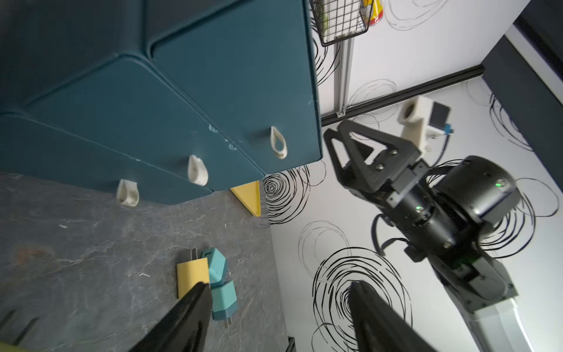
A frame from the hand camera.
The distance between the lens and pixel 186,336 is 0.074 m.
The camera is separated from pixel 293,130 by 0.168 m.
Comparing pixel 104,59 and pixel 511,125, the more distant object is pixel 511,125.
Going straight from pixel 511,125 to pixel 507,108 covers 0.069 m.
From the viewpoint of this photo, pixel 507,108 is 0.712 m away.
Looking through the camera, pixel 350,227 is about 0.735 m away.
